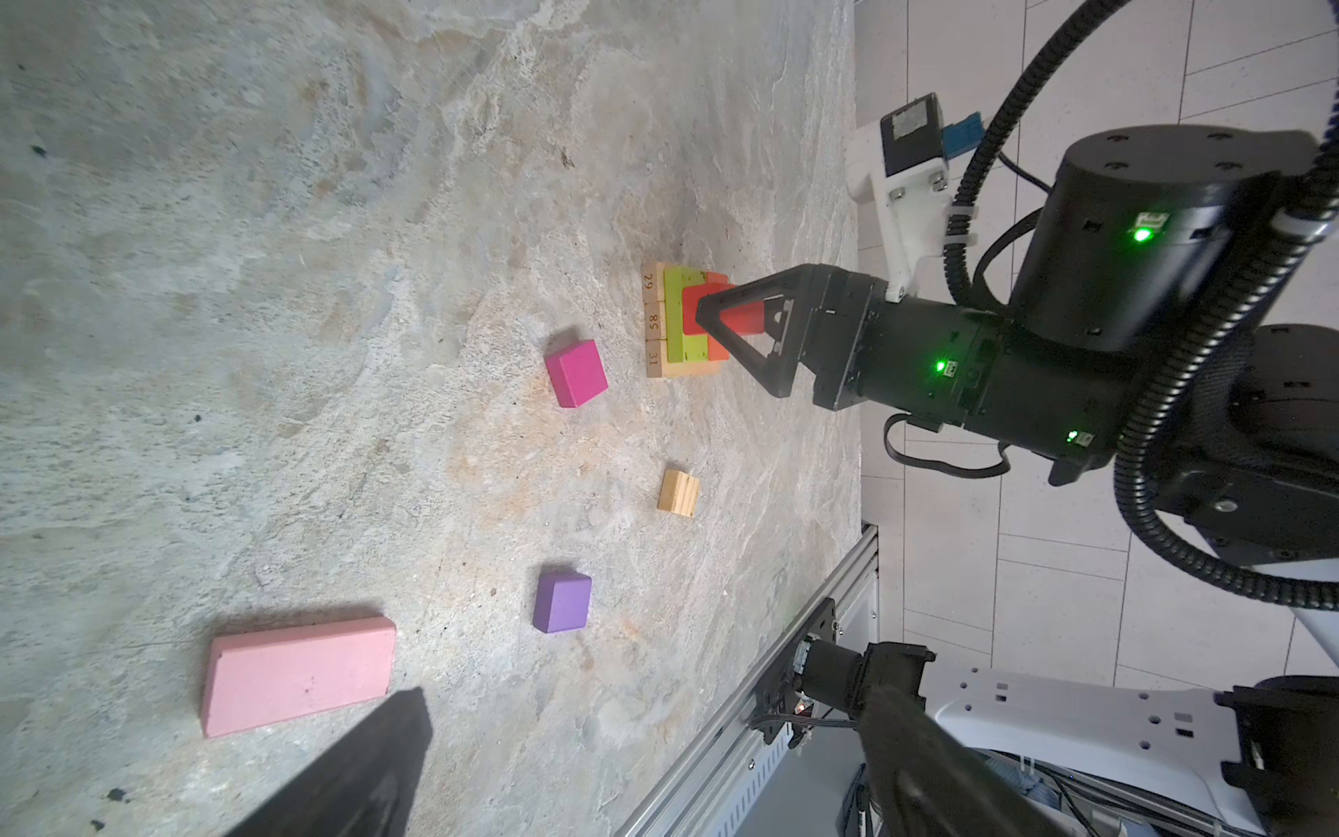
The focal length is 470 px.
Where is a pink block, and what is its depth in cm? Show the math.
Location: (290, 672)
Opposite edges: (292, 627), (304, 715)
Size in pixels = √((304 − 292)² + (715 − 627)²) = 89 px
Actual size ≈ 3.3 cm
Distance from the camera = focal length × actual size / size in pixels = 470 × 3.3 / 89 = 17.4 cm
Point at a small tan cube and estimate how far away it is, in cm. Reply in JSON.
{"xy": [681, 486], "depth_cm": 35.7}
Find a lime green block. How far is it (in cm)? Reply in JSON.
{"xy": [685, 347], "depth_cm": 32.7}
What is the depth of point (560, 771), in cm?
30.3
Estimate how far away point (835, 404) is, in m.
0.251
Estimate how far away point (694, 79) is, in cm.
36.2
